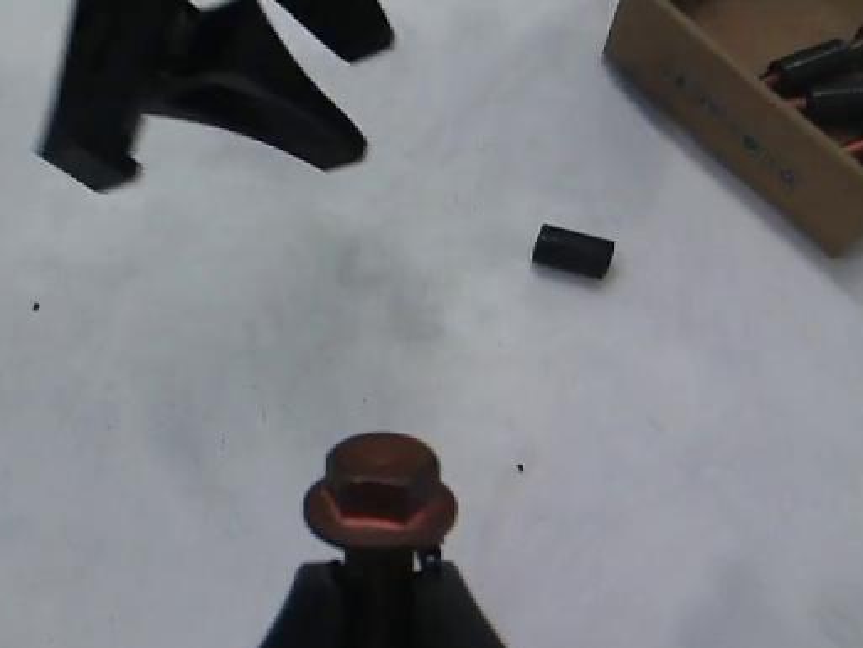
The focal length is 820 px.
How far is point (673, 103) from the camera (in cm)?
40.1
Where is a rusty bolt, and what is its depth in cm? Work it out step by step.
Location: (384, 497)
Edges: (308, 491), (450, 491)
Span in the image = 450 - 308 = 142 px
Actual span ≈ 1.8 cm
Depth = focal length * actual span / span in the image = 820 * 1.8 / 142 = 10.4 cm
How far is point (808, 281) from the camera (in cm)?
39.5
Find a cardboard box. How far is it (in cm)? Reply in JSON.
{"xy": [693, 54], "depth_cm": 36.8}
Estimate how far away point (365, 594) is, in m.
0.103
